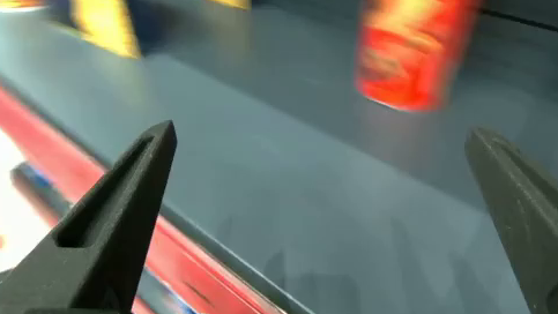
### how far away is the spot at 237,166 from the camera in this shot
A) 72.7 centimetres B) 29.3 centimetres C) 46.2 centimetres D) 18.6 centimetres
B

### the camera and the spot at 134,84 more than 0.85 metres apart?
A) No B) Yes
A

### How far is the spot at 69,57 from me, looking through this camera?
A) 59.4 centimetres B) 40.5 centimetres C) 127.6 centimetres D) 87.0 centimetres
B

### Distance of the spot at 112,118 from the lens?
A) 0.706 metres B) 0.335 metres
B

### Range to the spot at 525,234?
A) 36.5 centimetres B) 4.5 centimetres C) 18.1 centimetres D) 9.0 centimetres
D

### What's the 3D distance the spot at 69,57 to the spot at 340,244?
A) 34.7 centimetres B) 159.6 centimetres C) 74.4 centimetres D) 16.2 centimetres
A

